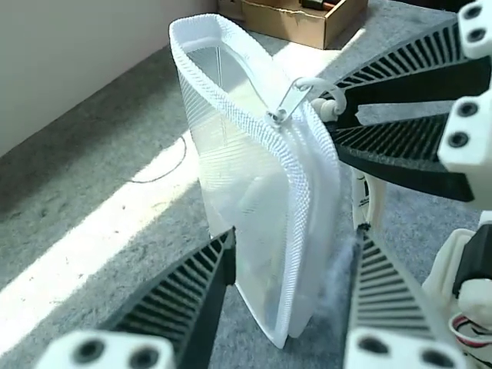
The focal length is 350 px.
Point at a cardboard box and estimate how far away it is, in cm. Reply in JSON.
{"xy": [282, 19], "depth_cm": 51.1}
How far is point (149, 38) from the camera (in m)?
0.568
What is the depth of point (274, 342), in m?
0.271
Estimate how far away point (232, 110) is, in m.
0.140
